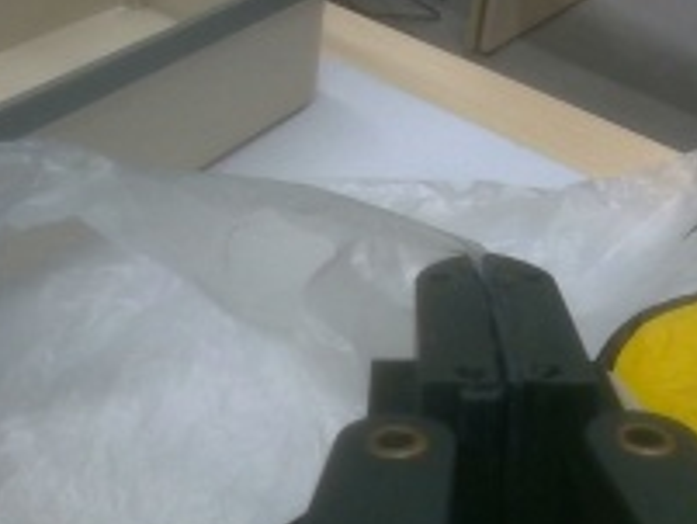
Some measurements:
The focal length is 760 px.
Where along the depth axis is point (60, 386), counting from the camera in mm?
297 millimeters

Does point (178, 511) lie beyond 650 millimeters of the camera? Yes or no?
No

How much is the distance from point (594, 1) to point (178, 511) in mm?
2261 millimeters

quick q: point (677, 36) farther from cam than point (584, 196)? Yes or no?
Yes

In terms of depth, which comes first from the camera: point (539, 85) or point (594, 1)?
Point (539, 85)

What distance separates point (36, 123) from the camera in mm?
304 millimeters

